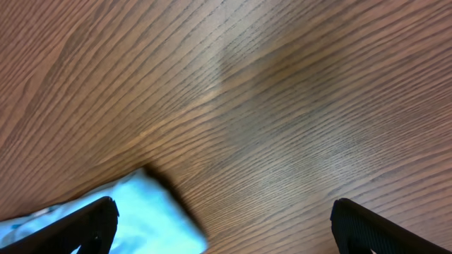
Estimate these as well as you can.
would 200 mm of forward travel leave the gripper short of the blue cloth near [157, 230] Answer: no
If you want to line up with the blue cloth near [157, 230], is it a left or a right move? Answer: The answer is left.
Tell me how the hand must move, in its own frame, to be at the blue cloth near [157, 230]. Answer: The gripper should go 90 mm left, 183 mm down and 148 mm forward.
